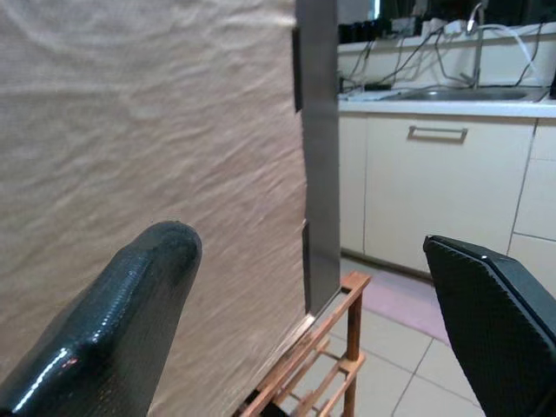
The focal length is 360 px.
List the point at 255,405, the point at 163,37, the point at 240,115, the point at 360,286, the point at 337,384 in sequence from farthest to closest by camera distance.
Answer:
the point at 337,384
the point at 360,286
the point at 255,405
the point at 240,115
the point at 163,37

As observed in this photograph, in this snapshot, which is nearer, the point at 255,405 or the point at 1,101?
the point at 1,101

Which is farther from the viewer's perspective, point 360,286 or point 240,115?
point 360,286

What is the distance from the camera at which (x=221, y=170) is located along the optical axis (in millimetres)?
282

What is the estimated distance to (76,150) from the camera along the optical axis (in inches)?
7.71

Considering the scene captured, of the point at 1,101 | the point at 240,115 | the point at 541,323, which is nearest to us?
the point at 541,323

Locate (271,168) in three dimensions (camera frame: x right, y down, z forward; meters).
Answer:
(-0.009, -0.037, 0.329)

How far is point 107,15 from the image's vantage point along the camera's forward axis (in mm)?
194

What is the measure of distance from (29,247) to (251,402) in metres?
0.29

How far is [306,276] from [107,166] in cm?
27.3

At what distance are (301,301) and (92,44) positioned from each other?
33.3cm

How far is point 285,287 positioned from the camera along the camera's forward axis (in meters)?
0.39

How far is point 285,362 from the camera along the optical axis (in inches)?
16.43

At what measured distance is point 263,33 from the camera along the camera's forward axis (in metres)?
0.29

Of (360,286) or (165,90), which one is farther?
(360,286)

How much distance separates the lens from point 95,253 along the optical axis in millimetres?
216

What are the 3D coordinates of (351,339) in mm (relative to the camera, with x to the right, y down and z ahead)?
(126, 236, 629)

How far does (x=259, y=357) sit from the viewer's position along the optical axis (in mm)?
371

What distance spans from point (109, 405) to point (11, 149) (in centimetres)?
16.7

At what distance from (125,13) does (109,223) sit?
0.12m

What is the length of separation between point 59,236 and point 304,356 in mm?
333

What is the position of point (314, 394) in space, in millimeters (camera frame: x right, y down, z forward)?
(58, 317, 594)

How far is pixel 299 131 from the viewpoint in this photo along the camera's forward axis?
0.35 meters
